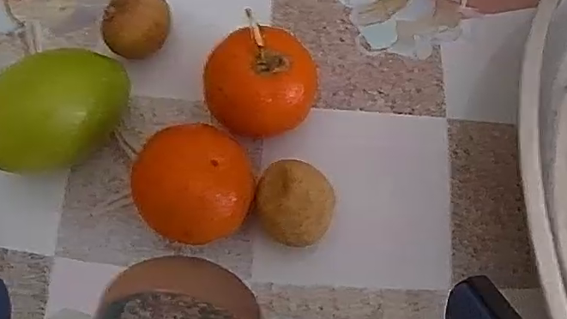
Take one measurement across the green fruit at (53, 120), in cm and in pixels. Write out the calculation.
Real span ≈ 3.8 cm
Opposite edges: (50, 51), (56, 169)
Span in the image = √((56 − 50)² + (169 − 51)²) = 118 px
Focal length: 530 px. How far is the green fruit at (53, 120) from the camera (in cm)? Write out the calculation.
Distance = focal length × real span ÷ span in the image = 530 × 3.8 ÷ 118 = 17.1 cm
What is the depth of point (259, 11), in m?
0.200
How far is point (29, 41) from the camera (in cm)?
20.3
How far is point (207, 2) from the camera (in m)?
0.204
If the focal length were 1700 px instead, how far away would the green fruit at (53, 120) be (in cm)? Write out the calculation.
Distance = focal length × real span ÷ span in the image = 1700 × 3.8 ÷ 118 = 54.7 cm
